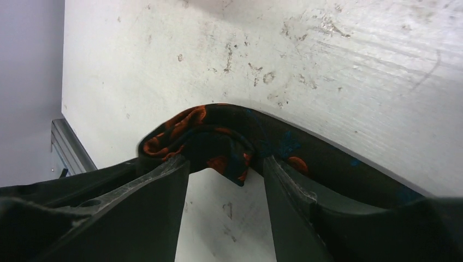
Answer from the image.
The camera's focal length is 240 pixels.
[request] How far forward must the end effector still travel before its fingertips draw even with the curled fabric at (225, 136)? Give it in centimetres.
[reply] Around 2.1 cm
